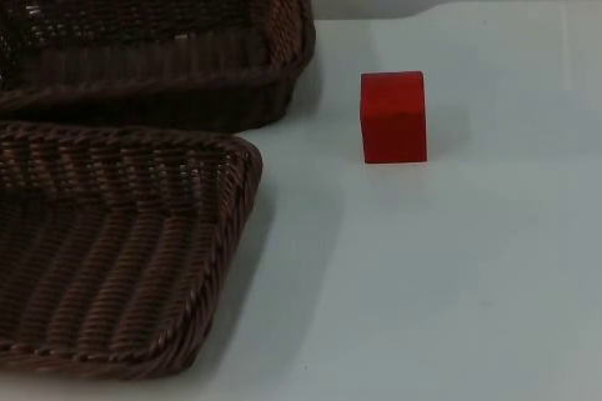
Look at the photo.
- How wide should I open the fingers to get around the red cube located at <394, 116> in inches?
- 1.9 inches
